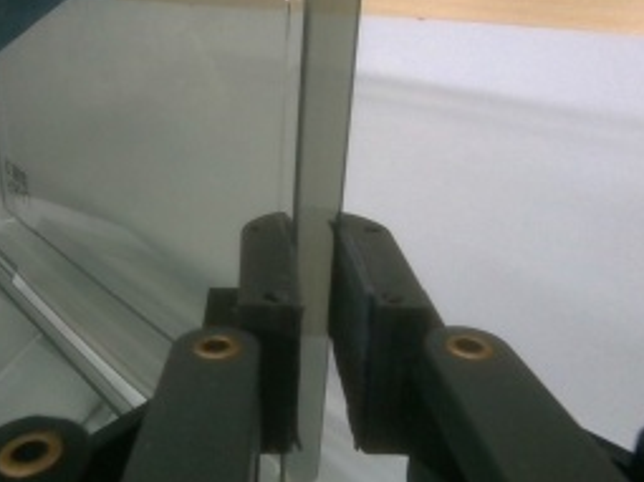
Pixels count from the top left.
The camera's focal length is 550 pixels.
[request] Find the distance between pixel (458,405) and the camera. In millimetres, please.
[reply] Approximately 61 mm.
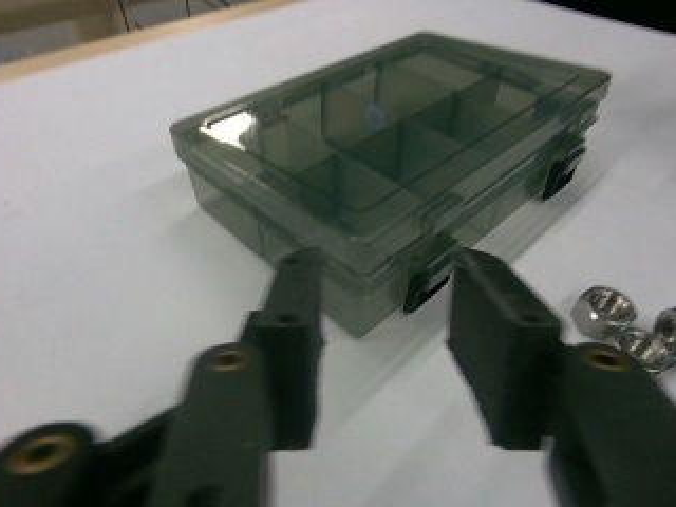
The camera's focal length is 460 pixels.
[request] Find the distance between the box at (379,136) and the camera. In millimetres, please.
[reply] Approximately 233 mm.
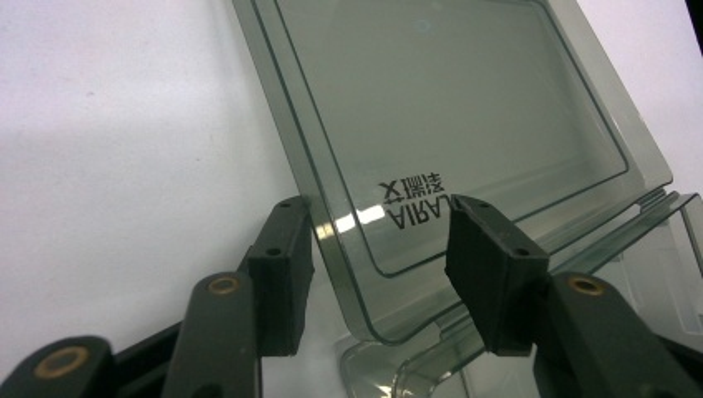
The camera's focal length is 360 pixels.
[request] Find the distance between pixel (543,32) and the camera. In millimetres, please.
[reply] Approximately 202 mm.
